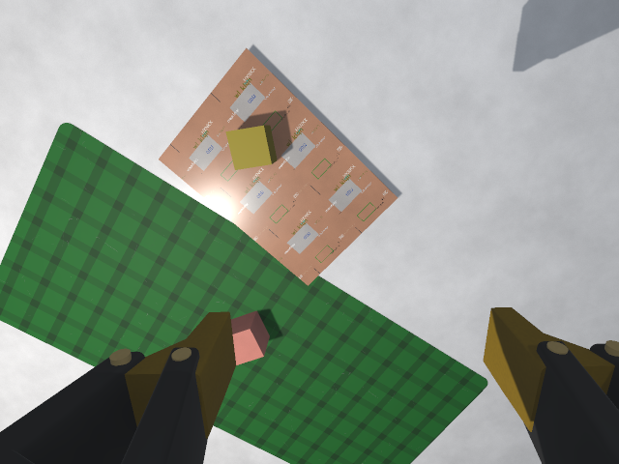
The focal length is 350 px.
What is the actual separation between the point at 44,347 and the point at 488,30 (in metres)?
0.630

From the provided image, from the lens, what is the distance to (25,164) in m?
0.394

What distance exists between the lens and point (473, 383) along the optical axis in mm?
445

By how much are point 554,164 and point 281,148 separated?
293 mm

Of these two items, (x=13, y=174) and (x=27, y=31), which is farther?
(x=13, y=174)

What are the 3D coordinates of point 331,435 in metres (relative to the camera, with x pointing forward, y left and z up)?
(0.484, -0.033, -0.286)

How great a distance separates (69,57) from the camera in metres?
0.358

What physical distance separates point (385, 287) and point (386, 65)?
24.4cm

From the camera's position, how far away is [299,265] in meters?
0.398

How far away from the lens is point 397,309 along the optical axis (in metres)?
0.420

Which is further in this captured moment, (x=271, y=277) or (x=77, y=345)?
(x=77, y=345)

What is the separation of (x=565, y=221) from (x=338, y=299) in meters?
0.276

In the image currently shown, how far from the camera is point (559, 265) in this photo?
0.390 m

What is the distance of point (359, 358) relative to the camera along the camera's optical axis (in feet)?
1.454

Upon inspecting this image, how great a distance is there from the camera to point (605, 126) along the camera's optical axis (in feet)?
1.120

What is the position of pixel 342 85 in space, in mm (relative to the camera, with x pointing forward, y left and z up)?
(348, -35, 148)

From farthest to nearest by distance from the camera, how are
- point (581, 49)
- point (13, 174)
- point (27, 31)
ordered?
point (13, 174), point (27, 31), point (581, 49)
